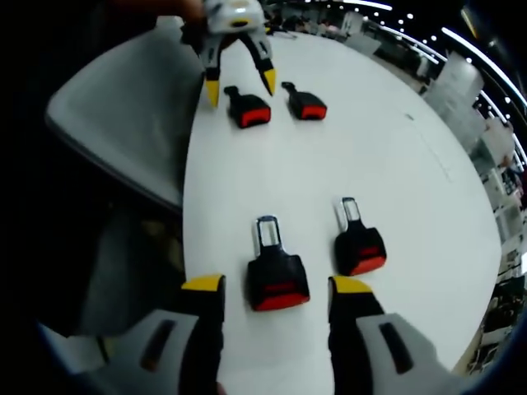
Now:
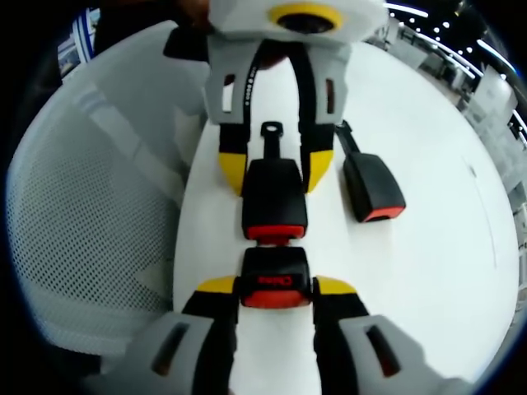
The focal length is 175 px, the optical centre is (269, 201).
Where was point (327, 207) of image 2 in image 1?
[280, 115]
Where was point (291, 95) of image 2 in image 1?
[256, 72]
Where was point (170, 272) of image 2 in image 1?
[181, 160]
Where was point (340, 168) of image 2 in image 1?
[287, 101]
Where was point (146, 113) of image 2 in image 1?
[169, 74]
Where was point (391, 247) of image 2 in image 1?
[325, 133]
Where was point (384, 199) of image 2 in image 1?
[311, 103]
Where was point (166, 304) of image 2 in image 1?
[178, 175]
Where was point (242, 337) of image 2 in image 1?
[236, 175]
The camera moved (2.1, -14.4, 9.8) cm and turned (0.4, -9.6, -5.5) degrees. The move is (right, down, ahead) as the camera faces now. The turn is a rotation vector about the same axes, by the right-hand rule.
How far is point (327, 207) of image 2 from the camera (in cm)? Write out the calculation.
Same point in image 1: (280, 115)
Lens distortion: too large to triangulate
Estimated depth ≈ 16.1 cm
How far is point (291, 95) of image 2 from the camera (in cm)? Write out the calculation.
Same point in image 1: (256, 72)
Lens distortion: too large to triangulate
Estimated depth ≈ 25.8 cm
